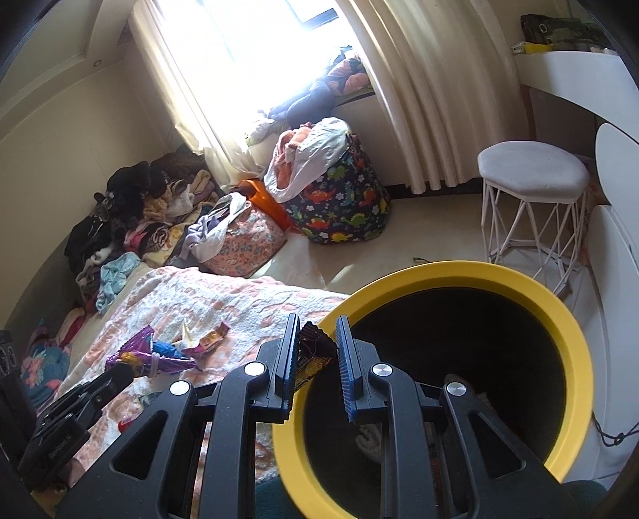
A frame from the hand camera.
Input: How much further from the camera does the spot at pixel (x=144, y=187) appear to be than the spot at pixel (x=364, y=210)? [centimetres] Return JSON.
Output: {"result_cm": 20.6}
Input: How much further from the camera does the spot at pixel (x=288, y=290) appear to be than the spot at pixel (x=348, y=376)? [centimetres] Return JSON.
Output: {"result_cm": 29.2}
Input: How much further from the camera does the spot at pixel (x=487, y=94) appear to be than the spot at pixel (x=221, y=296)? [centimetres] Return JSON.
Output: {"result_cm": 22.5}
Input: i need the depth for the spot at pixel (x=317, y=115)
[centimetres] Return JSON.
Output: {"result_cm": 117.6}
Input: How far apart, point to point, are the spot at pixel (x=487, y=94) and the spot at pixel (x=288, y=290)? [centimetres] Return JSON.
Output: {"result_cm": 106.0}
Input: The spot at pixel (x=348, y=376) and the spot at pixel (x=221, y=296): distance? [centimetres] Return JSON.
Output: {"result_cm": 37.5}
